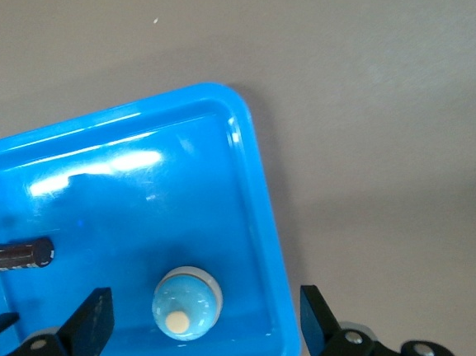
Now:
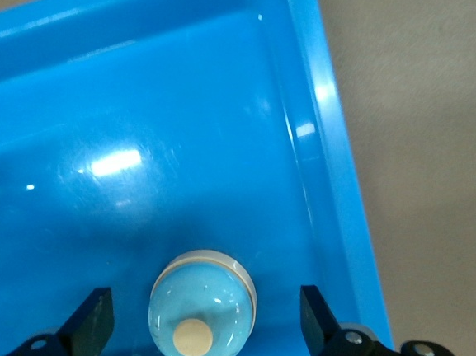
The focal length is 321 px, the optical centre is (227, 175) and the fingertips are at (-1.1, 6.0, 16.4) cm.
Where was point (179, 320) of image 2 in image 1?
[169, 311]
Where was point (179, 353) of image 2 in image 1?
[170, 331]
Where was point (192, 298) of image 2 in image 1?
[178, 298]
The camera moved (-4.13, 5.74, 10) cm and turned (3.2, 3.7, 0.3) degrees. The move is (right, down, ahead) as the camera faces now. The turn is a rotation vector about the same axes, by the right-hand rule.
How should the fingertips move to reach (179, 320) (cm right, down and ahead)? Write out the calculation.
Same point in image 1: (169, 311)
Lens distortion: small
With the camera's turn undone = (169, 311) rotated by (-3.2, -3.7, -0.3) degrees = (146, 335)
Parallax in x = 146 - 179 = -33 px
Pixels from centre = 146 - 227 = -81 px
Depth = (focal length × move right - pixels from centre × move ahead) / parallax = (321 × (-4.13) - (-81) × 10) / (-33) = (-1325.73 - (-810)) / (-33) = -515.73 / (-33) = 15.6 cm
Right of the camera = (x - centre x) × depth / focal length = (179 - 227) × 15.6 / 321 = -2.3 cm
Down from the camera = (y - centre y) × depth / focal length = (320 - 175) × 15.6 / 321 = 7.0 cm
From the fingertips = (right, down, depth) - fingertips = (-2.3, 7.0, 15.6) - (-1.1, 6.0, 16.4) = (-1.2, 1.0, -0.8) cm
Between the fingers? maybe
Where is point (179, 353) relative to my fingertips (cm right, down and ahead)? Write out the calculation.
Same point in image 1: (170, 331)
Lens distortion: small
With the camera's turn undone = (170, 331) rotated by (-3.2, -3.7, -0.3) degrees = (147, 357)
Parallax in x = 147 - 179 = -32 px
Pixels from centre = 147 - 227 = -80 px
Depth = (focal length × move right - pixels from centre × move ahead) / parallax = (321 × (-4.13) - (-80) × 10) / (-32) = (-1325.73 - (-800)) / (-32) = -525.73 / (-32) = 16.4 cm
Right of the camera = (x - centre x) × depth / focal length = (179 - 227) × 16.4 / 321 = -2.5 cm
Down from the camera = (y - centre y) × depth / focal length = (353 - 175) × 16.4 / 321 = 9.1 cm
From the fingertips = (right, down, depth) - fingertips = (-2.5, 9.1, 16.4) - (-1.1, 6.0, 16.4) = (-1.4, 3.1, 0.0) cm
Between the fingers? no
